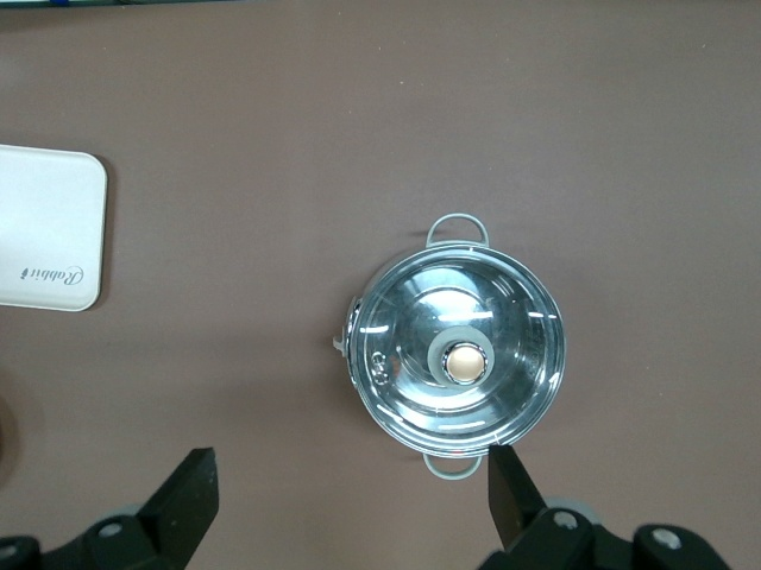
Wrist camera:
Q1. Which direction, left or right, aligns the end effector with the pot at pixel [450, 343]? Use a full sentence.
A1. To center on the pot at pixel [450, 343], the arm must translate right.

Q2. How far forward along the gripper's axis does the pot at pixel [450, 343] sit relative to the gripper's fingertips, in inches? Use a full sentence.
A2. Ignoring sideways offset, the pot at pixel [450, 343] is ahead of the fingertips along the gripper's axis by 12.0 in.

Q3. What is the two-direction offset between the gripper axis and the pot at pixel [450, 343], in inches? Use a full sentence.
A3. The in-plane displacement from the gripper axis to the pot at pixel [450, 343] amounts to 3.2 in to the right and 1.3 in down.

